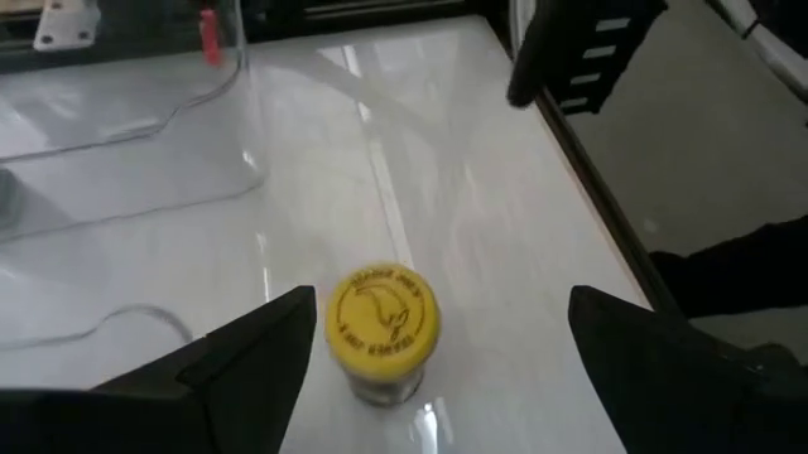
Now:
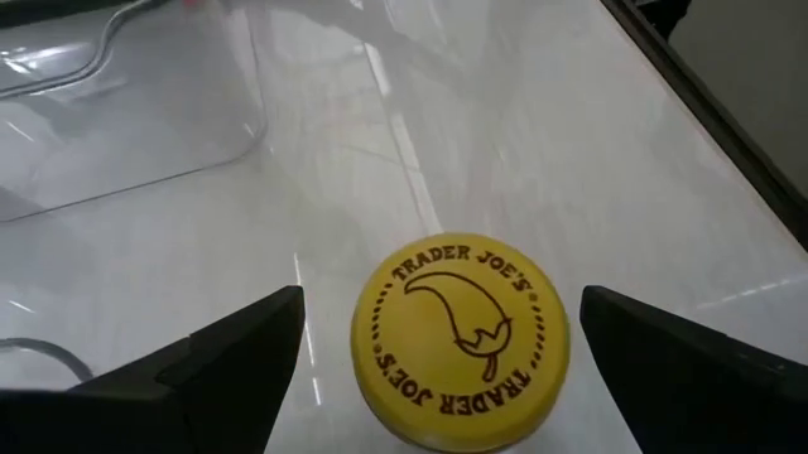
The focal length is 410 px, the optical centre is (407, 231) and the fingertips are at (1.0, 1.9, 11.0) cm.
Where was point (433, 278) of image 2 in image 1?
[372, 287]
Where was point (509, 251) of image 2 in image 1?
[414, 275]
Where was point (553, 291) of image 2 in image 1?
[433, 298]
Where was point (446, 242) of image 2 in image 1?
[380, 267]
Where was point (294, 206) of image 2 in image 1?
[284, 231]
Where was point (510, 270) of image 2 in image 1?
[412, 285]
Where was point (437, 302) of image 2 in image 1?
[372, 300]
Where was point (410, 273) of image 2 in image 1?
[360, 283]
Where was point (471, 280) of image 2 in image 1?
[391, 289]
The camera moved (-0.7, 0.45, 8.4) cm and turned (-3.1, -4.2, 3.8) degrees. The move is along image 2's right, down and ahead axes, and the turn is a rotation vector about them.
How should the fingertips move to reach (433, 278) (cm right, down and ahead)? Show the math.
Match in image 1: (372, 287)
Lens distortion: small
Corrected for the turn = (372, 287) rotated by (3.1, 4.2, -3.8) degrees = (405, 266)
Parallax in x = 405 − 433 = -28 px
Pixels from centre = 405 − 407 = -2 px
Depth = (focal length × move right − pixels from centre × move ahead) ÷ parallax = (410 × (-0.7) − (-2) × 8.4) ÷ (-28) = (-287 − (-16.8)) ÷ (-28) = -270.2 ÷ (-28) = 9.7 cm
Right of the camera = (x − centre x) × depth ÷ focal length = (433 − 407) × 9.7 ÷ 410 = 0.6 cm
Down from the camera = (y − centre y) × depth ÷ focal length = (278 − 231) × 9.7 ÷ 410 = 1.1 cm
Offset = (right, down, depth) − fingertips = (0.6, 1.1, 9.7) − (1.0, 1.9, 11.0) = (-0.4, -0.8, -1.3) cm
If I closed now, would that point be between the fingertips? maybe
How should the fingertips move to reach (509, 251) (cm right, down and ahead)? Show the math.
Match in image 1: (414, 275)
Lens distortion: small
Corrected for the turn = (414, 275) rotated by (3.1, 4.2, -3.8) degrees = (446, 251)
Parallax in x = 446 − 509 = -63 px
Pixels from centre = 446 − 407 = 39 px
Depth = (focal length × move right − pixels from centre × move ahead) ÷ parallax = (410 × (-0.7) − 39 × 8.4) ÷ (-63) = (-287 − 327.6) ÷ (-63) = -614.6 ÷ (-63) = 9.8 cm
Right of the camera = (x − centre x) × depth ÷ focal length = (509 − 407) × 9.8 ÷ 410 = 2.4 cm
Down from the camera = (y − centre y) × depth ÷ focal length = (251 − 231) × 9.8 ÷ 410 = 0.5 cm
Offset = (right, down, depth) − fingertips = (2.4, 0.5, 9.8) − (1.0, 1.9, 11.0) = (1.4, -1.4, -1.2) cm
If I closed now, would that point be between the fingertips? maybe
